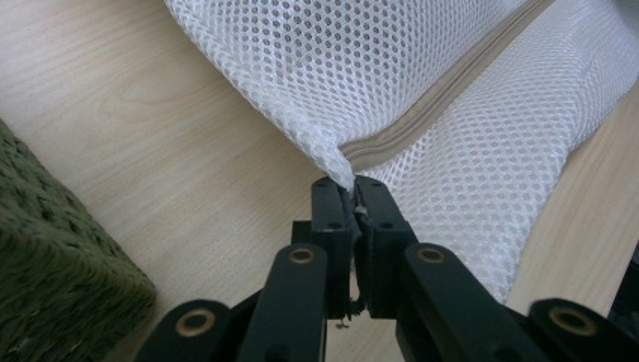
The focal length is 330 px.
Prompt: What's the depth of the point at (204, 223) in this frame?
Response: 0.157 metres

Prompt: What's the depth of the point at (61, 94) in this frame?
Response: 0.177 metres

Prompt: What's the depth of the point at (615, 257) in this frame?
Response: 0.179 metres

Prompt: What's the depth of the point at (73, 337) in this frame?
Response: 0.100 metres

